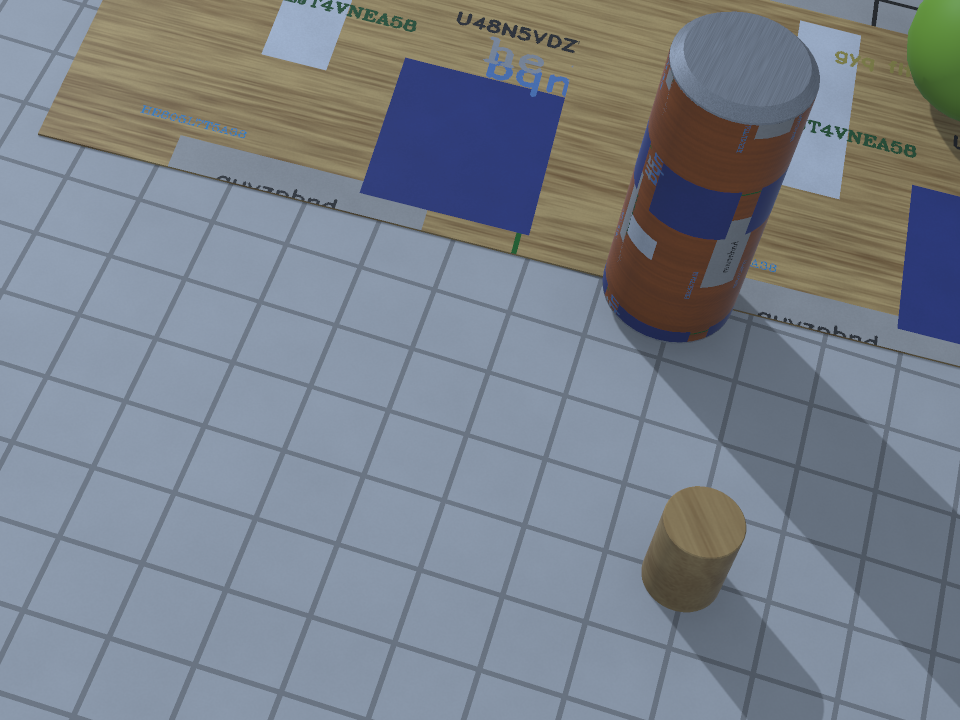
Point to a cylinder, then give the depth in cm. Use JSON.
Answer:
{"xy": [693, 548], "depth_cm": 66.3}

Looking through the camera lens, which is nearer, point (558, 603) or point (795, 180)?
point (558, 603)

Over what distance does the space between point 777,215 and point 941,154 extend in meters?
0.09

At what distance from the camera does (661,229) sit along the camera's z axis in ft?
2.33

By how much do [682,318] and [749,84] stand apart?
0.376 ft

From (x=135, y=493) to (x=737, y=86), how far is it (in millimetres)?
254

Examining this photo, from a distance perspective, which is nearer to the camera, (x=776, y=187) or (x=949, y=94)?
(x=776, y=187)

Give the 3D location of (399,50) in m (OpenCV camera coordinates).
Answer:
(-0.035, -0.133, 0.835)

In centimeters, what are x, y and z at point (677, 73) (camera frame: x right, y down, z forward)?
(6.7, -9.8, 66.3)

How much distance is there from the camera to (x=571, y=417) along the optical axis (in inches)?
28.95

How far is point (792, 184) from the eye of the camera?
82.0cm

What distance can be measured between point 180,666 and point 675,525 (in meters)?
0.17

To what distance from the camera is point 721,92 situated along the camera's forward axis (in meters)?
0.66

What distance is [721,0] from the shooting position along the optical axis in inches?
34.67

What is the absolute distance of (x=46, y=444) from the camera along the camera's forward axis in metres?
0.70

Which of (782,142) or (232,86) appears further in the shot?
(232,86)

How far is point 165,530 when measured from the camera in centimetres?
68.4

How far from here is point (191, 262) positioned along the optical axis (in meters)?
0.75
